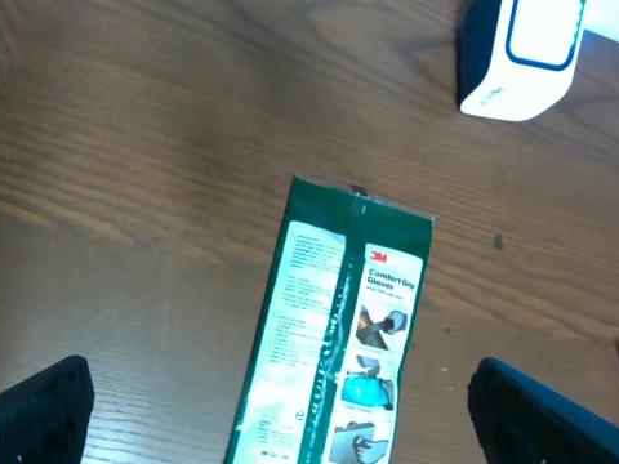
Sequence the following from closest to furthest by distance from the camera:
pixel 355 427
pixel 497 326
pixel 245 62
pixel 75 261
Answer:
pixel 75 261
pixel 355 427
pixel 245 62
pixel 497 326

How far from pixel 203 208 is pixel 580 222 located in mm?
399

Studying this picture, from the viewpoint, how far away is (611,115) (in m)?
0.506

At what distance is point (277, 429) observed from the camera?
1.081 feet

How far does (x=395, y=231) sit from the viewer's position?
39.5 centimetres

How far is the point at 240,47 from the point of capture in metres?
0.381

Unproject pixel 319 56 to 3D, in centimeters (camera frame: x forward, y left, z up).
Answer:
(40.4, -0.9, 16.9)

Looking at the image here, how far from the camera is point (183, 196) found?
1.137 feet

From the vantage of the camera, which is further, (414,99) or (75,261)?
(414,99)

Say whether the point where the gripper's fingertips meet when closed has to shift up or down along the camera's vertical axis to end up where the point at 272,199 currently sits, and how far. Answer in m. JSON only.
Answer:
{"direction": "up", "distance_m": 0.063}

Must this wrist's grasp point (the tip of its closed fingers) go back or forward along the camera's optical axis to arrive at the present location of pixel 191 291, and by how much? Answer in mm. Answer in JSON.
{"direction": "forward", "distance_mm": 243}

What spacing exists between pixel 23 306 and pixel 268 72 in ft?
0.931

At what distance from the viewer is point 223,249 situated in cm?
35.0

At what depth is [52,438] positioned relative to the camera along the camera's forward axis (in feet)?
0.254

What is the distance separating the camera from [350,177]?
0.395 metres

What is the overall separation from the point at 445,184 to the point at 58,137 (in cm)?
35.3

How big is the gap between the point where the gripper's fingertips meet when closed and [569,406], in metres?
0.056

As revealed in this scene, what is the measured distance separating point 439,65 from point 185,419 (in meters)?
0.414

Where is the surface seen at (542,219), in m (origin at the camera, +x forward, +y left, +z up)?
(0.454, -0.242, 0.013)

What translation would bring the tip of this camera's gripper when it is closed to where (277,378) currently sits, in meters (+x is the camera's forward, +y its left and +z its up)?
(0.243, 0.018, -0.084)

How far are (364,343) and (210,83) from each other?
0.868 feet

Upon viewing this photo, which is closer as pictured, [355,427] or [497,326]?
[355,427]

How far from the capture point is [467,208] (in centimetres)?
42.9

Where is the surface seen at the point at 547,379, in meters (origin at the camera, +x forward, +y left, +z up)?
(0.427, -0.233, -0.145)

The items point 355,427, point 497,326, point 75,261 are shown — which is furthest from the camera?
point 497,326

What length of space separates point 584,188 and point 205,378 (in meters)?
0.442

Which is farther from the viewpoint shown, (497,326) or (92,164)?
(497,326)
